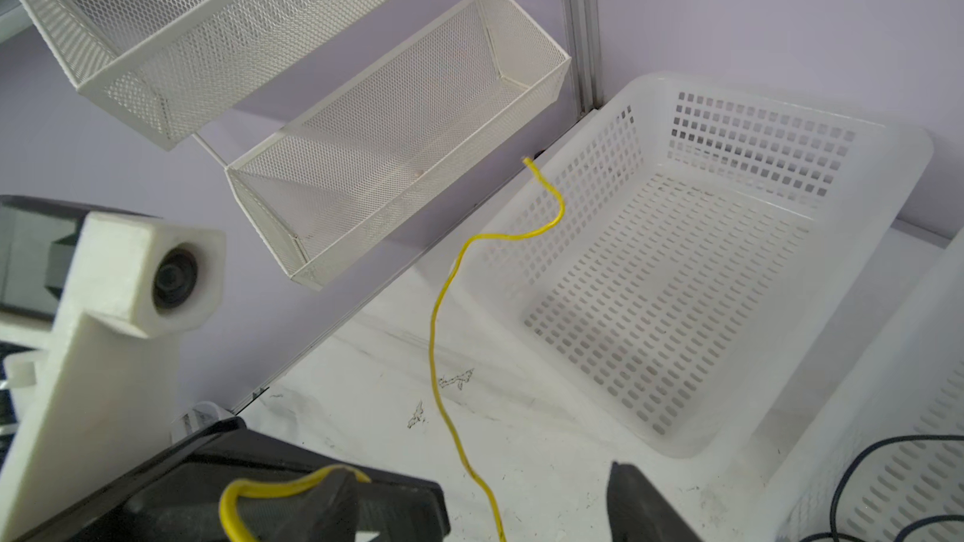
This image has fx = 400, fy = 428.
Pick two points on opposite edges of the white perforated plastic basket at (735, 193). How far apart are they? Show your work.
Real size ≈ 27.0 cm
Opposite edges: (579, 132), (826, 320)
Size in pixels = √((826 - 579)² + (320 - 132)²) = 310 px
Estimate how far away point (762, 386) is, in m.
0.25
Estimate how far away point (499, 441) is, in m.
0.39
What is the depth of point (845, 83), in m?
0.37
